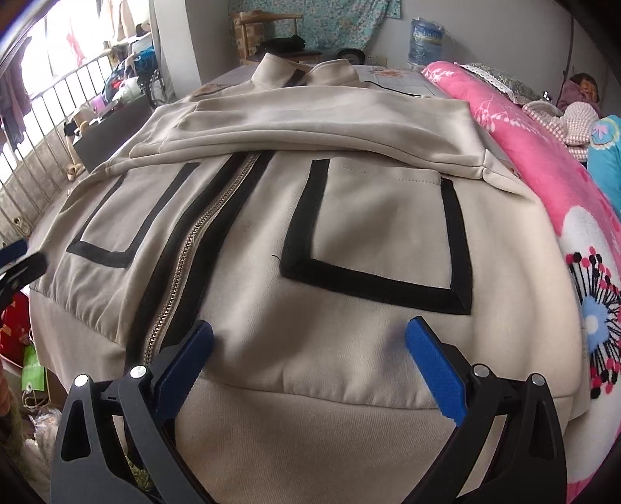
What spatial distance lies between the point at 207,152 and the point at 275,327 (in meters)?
0.189

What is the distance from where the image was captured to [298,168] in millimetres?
192

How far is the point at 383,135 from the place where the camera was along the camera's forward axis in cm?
18.3

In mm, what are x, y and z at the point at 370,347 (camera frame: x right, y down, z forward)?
(30, 44, 106)

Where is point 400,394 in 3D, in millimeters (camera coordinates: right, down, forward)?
(44, 66, 95)

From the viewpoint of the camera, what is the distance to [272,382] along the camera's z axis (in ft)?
0.325

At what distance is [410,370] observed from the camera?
0.330 feet

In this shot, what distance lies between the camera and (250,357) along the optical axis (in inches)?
4.08

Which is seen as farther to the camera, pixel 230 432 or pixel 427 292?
pixel 427 292

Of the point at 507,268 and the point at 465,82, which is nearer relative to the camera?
the point at 507,268

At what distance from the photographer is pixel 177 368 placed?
7.3cm

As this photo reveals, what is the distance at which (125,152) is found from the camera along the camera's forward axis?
234 mm

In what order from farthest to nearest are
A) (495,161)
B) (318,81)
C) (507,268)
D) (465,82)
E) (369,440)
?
(465,82) → (318,81) → (495,161) → (507,268) → (369,440)

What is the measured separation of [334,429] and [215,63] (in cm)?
209.4

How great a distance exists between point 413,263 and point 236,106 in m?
0.299

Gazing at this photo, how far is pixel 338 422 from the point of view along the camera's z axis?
90mm

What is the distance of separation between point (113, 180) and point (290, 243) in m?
0.263
